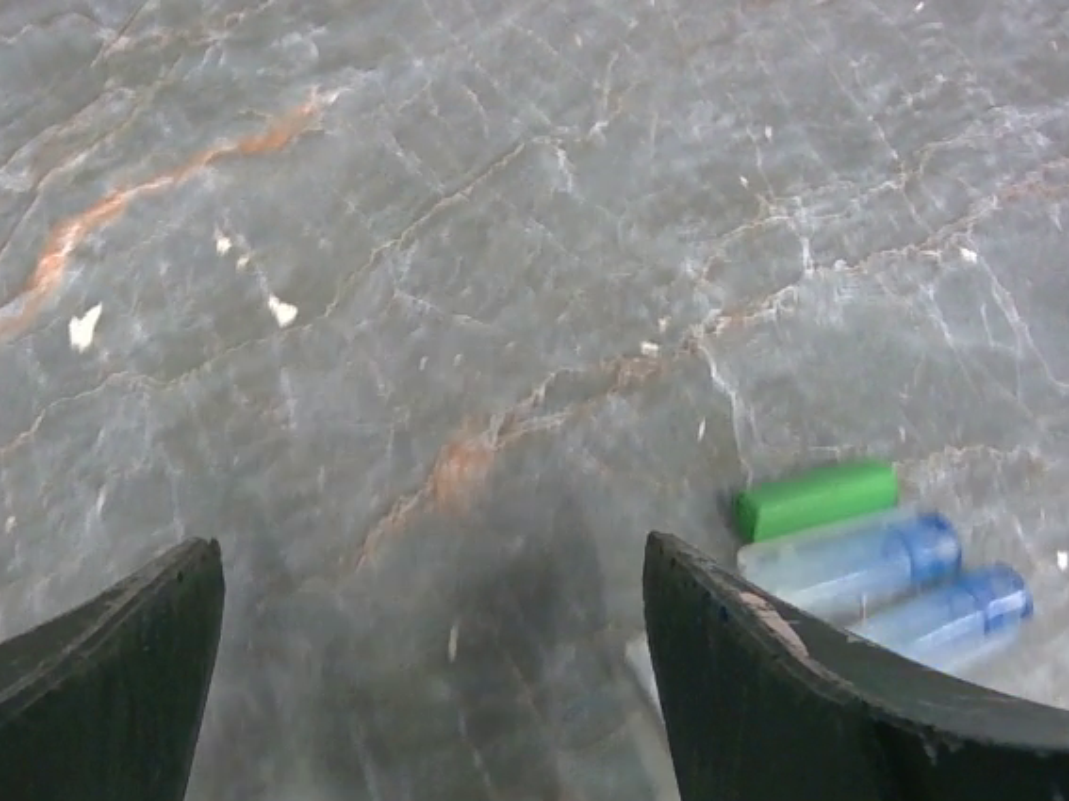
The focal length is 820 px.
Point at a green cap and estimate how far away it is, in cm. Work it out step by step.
Pixel: (832, 494)
Endpoints: (737, 518), (896, 477)
Size in the image = √((896 - 737)² + (518 - 477)²) = 164 px
True size ≈ 3.3 cm
Distance from the camera = focal length × true size / size in the image = 820 × 3.3 / 164 = 16.5 cm
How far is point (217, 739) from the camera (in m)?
0.165
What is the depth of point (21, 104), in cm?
21.2
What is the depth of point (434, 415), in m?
0.183
